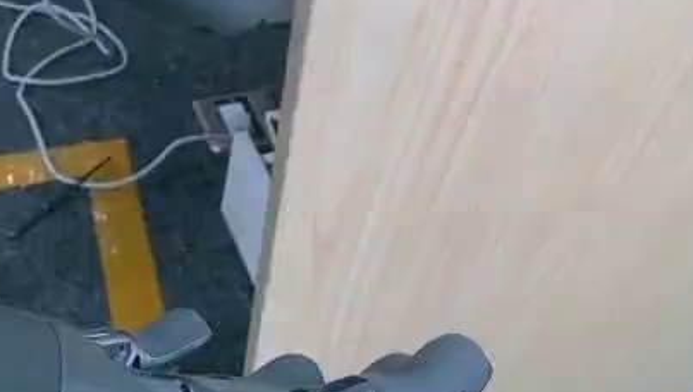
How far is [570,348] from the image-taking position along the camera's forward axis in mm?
633

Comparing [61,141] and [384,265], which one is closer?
[384,265]

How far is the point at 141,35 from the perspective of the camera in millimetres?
1214

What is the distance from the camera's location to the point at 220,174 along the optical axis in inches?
41.89

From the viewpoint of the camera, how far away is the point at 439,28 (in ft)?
0.98

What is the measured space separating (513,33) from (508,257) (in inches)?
7.45

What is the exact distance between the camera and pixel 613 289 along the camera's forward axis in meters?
0.57

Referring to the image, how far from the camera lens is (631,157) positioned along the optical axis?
1.420ft

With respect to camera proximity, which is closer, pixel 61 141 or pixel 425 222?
pixel 425 222

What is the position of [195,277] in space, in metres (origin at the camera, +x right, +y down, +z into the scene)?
(-0.196, 0.105, 0.952)

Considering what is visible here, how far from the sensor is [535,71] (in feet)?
1.12

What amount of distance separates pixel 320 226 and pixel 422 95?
0.09m

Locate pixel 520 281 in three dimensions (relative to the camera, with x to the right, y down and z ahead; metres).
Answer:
(0.113, 0.055, 0.502)

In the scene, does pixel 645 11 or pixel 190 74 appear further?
pixel 190 74

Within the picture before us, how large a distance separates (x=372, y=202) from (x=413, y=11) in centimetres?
11.5

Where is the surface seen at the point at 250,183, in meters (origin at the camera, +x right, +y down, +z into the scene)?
(-0.122, -0.016, 0.925)

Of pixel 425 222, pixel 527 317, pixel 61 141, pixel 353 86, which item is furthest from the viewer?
pixel 61 141

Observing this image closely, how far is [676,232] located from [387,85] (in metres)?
0.31

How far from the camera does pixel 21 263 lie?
0.91 metres

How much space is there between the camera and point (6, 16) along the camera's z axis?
117.0 centimetres

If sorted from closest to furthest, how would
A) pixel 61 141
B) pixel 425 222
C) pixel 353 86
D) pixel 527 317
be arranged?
pixel 353 86, pixel 425 222, pixel 527 317, pixel 61 141

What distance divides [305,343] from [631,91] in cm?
23.3

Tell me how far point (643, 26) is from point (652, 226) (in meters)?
0.20
